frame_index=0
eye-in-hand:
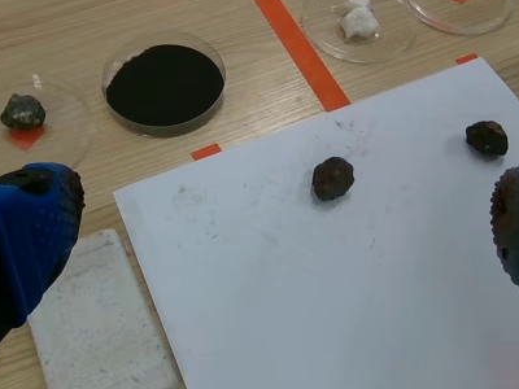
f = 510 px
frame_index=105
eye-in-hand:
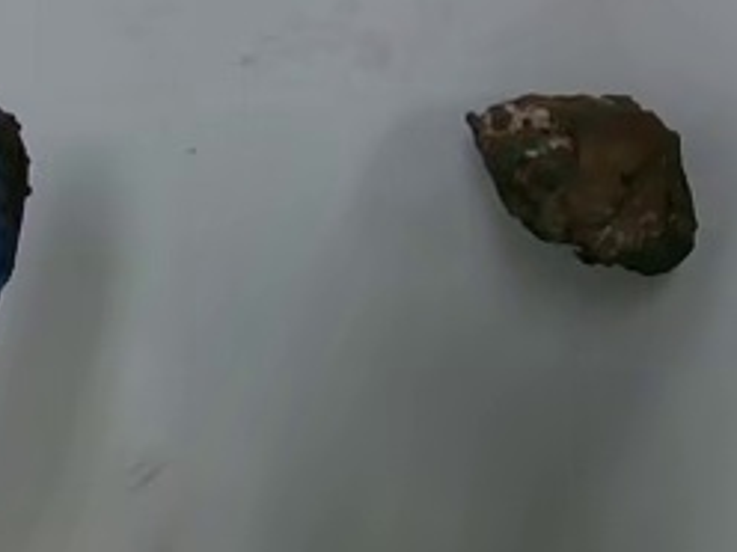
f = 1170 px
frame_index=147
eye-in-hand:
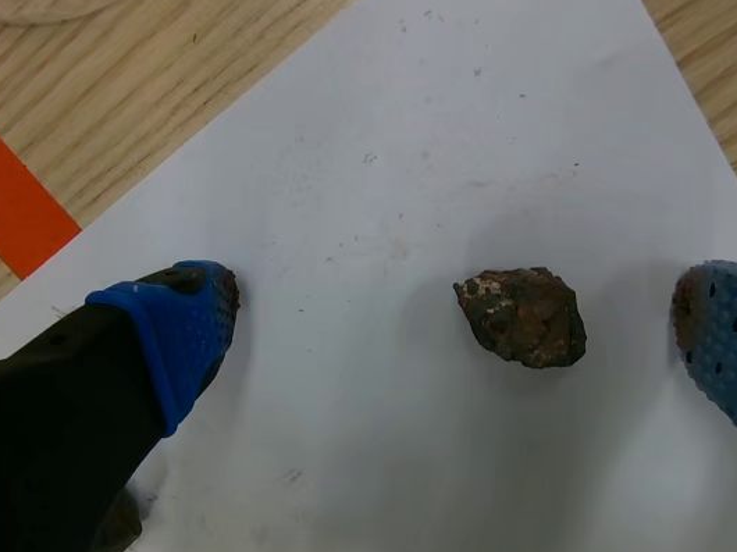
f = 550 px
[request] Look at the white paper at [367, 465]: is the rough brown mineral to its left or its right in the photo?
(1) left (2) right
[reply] 2
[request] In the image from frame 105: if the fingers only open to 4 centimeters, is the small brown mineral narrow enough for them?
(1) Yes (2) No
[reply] 1
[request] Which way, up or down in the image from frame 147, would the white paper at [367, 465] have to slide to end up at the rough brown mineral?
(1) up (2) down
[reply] 1
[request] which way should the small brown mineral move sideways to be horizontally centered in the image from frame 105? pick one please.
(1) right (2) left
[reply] 2
